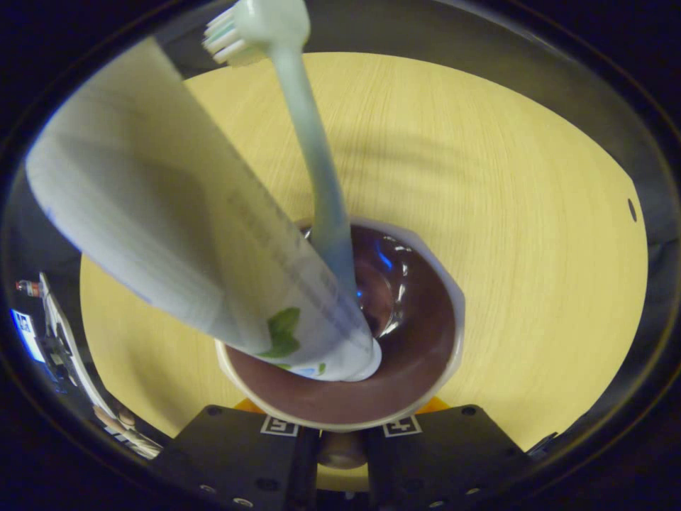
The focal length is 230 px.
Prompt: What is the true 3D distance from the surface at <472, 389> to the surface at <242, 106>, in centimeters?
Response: approx 43.1 centimetres

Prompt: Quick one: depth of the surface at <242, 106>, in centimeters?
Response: Maybe 20.7 centimetres.

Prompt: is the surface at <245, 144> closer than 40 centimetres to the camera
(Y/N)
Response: Y

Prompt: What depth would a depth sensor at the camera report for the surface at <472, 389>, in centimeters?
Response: It's roughly 14.7 centimetres from the lens.

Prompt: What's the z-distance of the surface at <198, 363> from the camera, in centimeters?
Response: I'd say 16.9 centimetres.

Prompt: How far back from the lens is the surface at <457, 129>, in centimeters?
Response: The depth is 18.9 centimetres.

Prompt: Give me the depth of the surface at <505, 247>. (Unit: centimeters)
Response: 16.7 centimetres from the camera.

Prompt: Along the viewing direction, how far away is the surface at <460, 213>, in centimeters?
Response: Somewhere near 17.5 centimetres.

